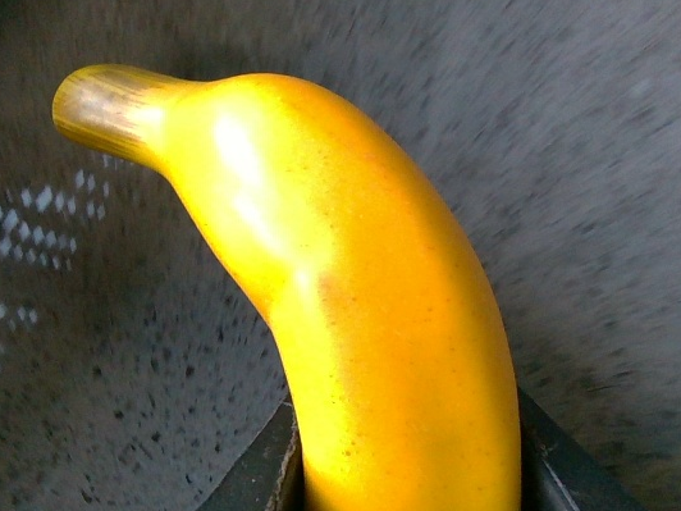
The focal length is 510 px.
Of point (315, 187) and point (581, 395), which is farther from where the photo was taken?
point (581, 395)

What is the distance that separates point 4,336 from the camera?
0.459 feet

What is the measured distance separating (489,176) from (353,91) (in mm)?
45

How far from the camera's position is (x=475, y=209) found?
0.446 ft

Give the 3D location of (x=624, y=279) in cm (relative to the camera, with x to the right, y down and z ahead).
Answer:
(7.4, 0.6, 12.9)

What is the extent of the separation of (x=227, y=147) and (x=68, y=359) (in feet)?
0.30

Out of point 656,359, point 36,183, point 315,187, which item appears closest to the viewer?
point 315,187

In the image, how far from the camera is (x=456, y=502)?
6.5cm

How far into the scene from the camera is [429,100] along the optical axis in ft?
0.47

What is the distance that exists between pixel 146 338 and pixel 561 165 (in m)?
0.12

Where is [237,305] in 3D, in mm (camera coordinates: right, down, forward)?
(-27, 13, 137)

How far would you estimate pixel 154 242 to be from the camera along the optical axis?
14.2 cm

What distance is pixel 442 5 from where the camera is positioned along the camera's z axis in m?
0.15

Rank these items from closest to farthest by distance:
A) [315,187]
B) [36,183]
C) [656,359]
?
1. [315,187]
2. [656,359]
3. [36,183]

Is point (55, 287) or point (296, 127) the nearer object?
point (296, 127)

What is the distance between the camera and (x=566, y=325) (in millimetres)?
128

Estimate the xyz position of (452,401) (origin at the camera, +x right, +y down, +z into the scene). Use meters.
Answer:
(0.015, 0.020, 0.067)

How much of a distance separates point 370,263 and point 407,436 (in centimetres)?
2.4

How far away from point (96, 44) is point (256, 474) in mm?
138

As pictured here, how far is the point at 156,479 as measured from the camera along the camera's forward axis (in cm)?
13.0

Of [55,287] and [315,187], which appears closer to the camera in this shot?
[315,187]

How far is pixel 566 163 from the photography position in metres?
0.14

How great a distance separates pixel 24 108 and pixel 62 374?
0.08 meters
